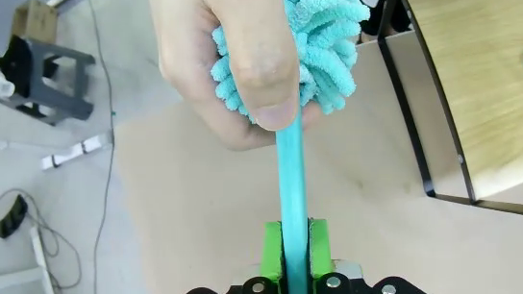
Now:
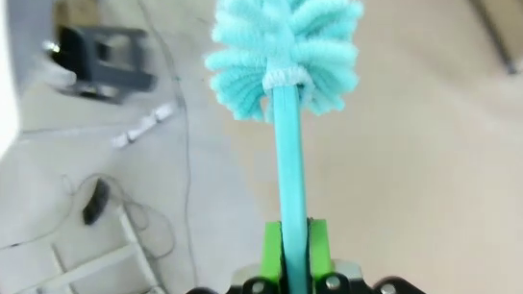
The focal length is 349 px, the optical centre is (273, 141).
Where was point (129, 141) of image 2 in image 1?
[54, 165]
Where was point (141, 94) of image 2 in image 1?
[75, 121]
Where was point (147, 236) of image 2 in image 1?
[55, 264]
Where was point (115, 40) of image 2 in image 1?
[63, 61]
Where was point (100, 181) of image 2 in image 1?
[20, 197]
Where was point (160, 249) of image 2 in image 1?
[66, 279]
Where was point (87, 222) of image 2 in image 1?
[1, 234]
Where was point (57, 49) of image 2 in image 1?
[4, 56]
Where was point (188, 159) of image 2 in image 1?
[108, 198]
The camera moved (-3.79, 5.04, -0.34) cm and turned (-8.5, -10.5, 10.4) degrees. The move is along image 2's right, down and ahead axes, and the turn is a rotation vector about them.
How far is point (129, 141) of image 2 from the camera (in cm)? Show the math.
Match in image 1: (54, 165)
Lens distortion: too large to triangulate
Depth by eye ≈ 170.2 cm
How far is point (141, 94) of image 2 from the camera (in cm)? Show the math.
Match in image 1: (75, 121)
Lens distortion: too large to triangulate
Depth by eye ≈ 167.2 cm
